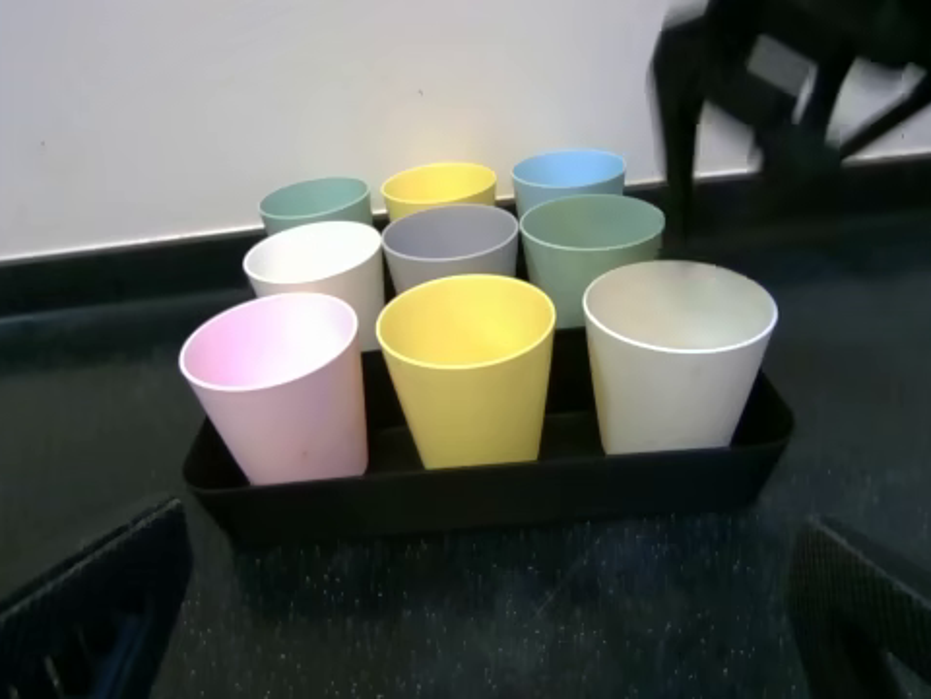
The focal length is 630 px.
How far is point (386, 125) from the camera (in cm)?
45.7
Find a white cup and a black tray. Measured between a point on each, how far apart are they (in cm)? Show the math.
White cup: pixel (681, 317), depth ≈ 28.0 cm
Black tray: pixel (580, 484), depth ≈ 26.8 cm
Offset in the image plane ≈ 8.6 cm
Depth offset = 28.0 − 26.8 = 1.2 cm
Straight-line distance = √(offset in the image plane² + depth offset²) = √(8.6² + 1.2²) = 8.7 cm
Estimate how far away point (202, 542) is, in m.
0.298
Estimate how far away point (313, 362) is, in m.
0.300
